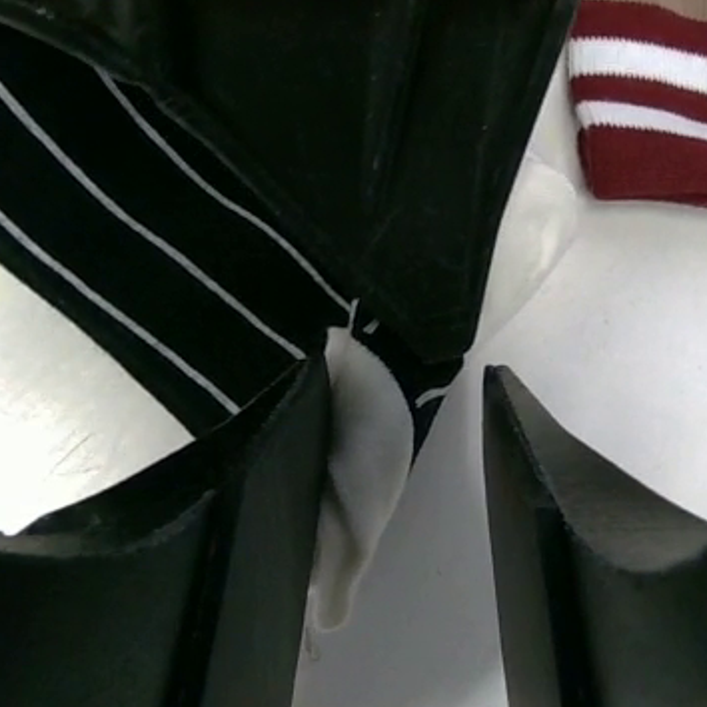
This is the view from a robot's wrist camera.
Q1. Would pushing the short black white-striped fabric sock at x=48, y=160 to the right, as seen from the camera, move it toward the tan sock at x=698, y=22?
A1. yes

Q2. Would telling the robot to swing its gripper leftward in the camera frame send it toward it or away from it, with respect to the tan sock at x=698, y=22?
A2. away from it

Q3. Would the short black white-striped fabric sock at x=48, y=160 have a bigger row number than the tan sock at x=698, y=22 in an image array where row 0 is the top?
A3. yes

